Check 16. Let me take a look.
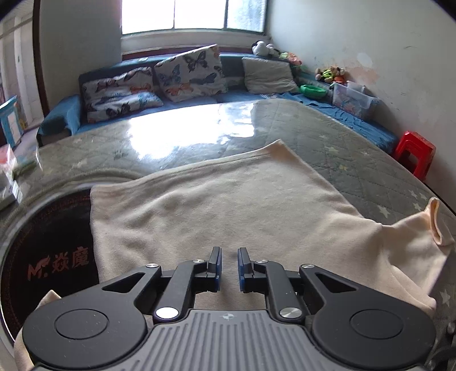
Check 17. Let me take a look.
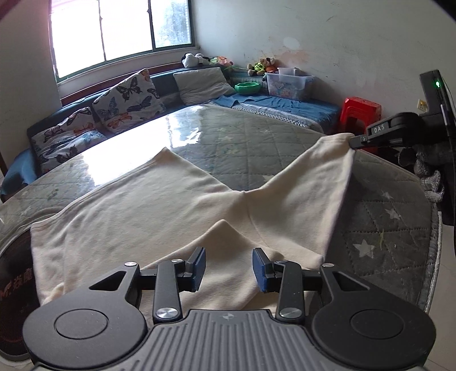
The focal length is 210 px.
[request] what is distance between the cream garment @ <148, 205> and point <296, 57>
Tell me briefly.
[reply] Just about 2.212 metres.
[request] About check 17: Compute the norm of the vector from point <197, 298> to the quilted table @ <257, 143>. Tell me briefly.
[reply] It's about 0.306 metres.
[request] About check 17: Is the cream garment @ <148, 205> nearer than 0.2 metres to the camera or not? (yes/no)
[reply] no
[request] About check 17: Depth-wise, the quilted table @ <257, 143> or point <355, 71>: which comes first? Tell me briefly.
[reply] The quilted table @ <257, 143> is nearer.
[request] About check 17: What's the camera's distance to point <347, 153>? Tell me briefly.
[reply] I'd estimate 0.290 metres.
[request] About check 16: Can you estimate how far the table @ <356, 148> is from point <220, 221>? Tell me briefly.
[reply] I get 0.351 metres.
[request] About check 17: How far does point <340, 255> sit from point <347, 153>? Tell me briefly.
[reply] Roughly 0.183 metres.
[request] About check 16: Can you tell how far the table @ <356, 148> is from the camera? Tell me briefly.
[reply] Close to 0.380 metres.
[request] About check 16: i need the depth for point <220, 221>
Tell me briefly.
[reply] It's roughly 0.205 metres from the lens.
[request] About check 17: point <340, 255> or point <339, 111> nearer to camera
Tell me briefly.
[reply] Closer: point <340, 255>
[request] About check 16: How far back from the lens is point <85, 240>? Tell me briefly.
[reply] Point <85, 240> sits about 0.183 metres away.
